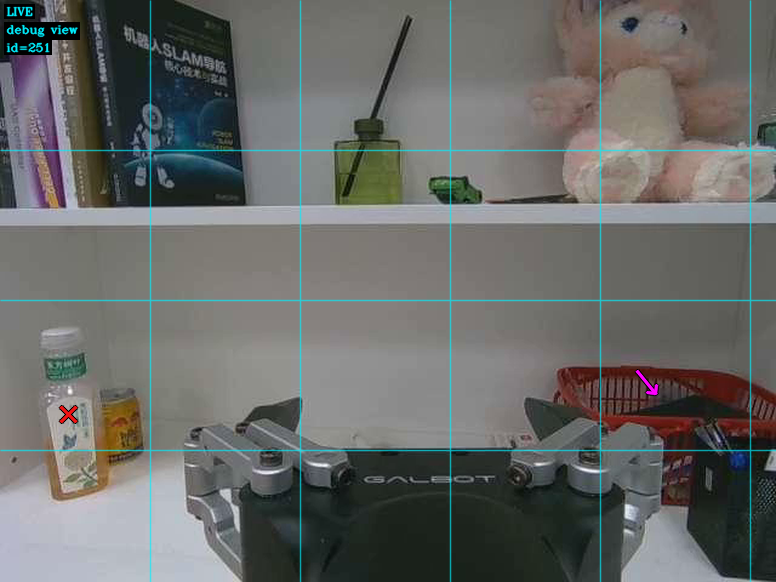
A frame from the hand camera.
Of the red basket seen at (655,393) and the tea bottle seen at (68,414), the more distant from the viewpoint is the red basket.
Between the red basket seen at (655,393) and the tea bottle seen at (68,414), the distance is 768mm.
